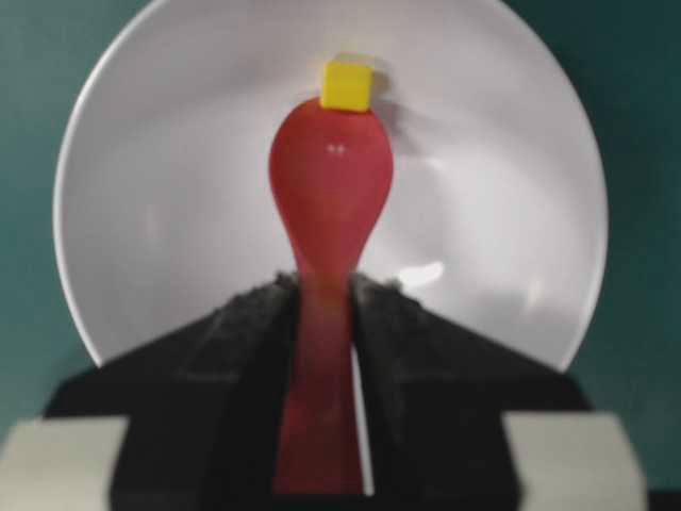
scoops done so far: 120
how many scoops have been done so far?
120 scoops have been done so far.
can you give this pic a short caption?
red spoon meets yellow block in a white bowl
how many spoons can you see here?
there's just one spoon.
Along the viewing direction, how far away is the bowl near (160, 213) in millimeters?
Judging by eye, the bowl near (160, 213) is 231 mm from the camera.
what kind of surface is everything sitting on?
a dark green surface
